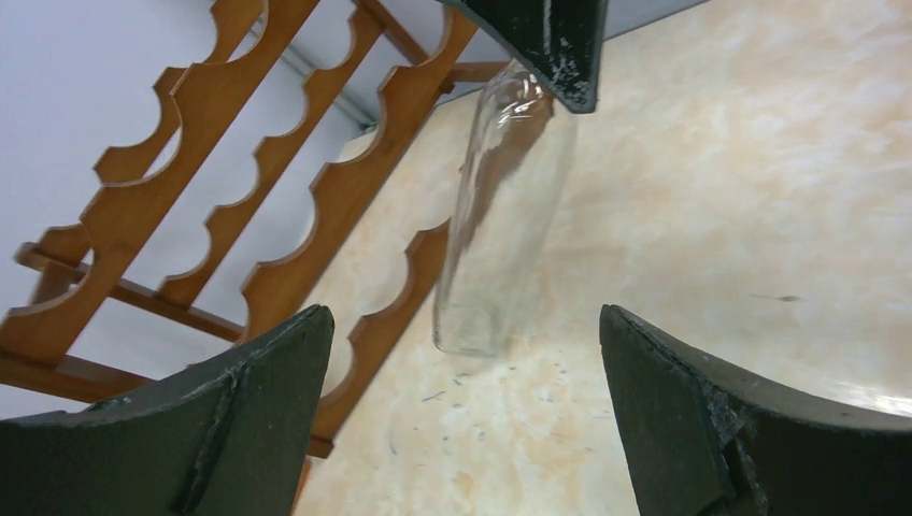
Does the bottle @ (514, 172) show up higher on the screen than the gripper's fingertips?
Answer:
Yes.
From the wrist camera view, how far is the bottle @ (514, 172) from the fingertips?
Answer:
132 mm in a straight line.
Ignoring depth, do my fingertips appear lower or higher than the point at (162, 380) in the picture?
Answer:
In the picture, the fingertips appear higher than the point at (162, 380).
